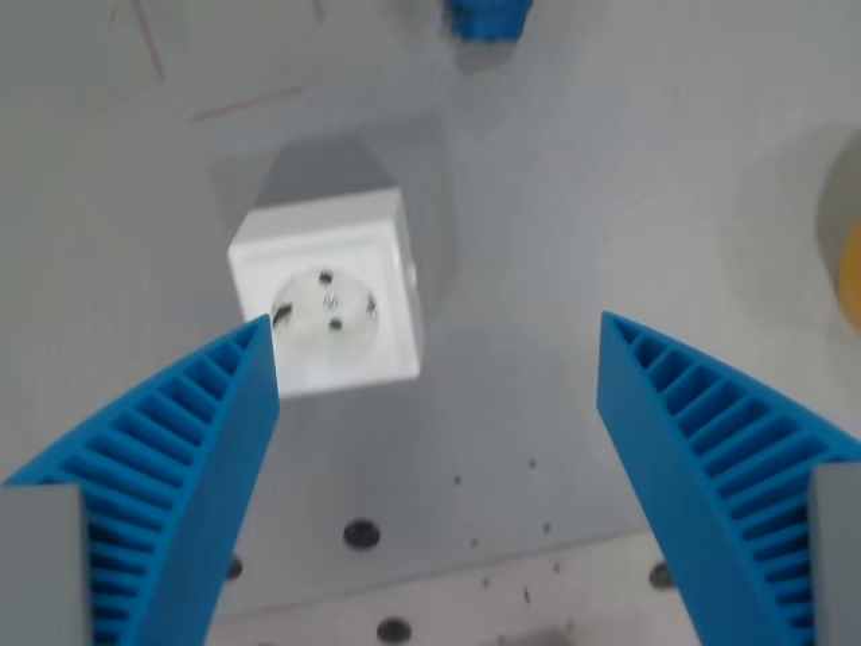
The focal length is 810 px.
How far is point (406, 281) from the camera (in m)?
0.307
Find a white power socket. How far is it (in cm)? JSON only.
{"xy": [324, 265], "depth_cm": 29.2}
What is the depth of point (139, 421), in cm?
11.0
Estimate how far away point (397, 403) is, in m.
0.368
